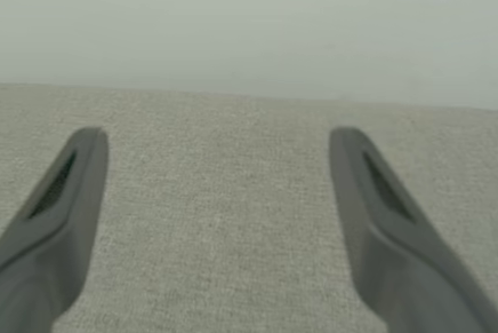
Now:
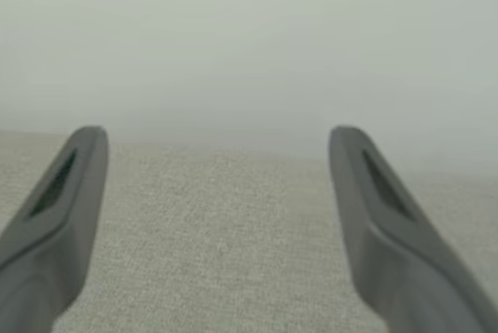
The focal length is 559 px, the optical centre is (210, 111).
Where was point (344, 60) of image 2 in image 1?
[259, 2]
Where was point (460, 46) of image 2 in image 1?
out of view
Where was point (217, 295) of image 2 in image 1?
[142, 185]
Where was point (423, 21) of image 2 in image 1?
out of view
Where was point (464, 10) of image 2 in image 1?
out of view
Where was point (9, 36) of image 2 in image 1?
out of view
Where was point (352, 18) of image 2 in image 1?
out of view
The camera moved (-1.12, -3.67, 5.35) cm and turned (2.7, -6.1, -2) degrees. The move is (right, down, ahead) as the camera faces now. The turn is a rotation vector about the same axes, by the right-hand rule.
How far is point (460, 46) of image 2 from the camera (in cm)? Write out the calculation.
Match in image 1: out of view, so can't triangulate
Estimated depth: about 51.9 cm
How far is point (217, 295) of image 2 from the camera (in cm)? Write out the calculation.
Match in image 1: (142, 185)
Lens distortion: small
Without the rotation = (142, 185) rotated by (-2.7, 6.1, 2) degrees = (199, 210)
Disparity in y = 210 - 295 = -85 px
Pixels from centre = 210 - 111 = 99 px
Depth = (focal length * move down - pixels from centre * move ahead) / disparity = (559 * (-3.67) - 99 * 5.35) / (-85) = (-2051.53 - 529.65) / (-85) = -2581.18 / (-85) = 30.4 cm
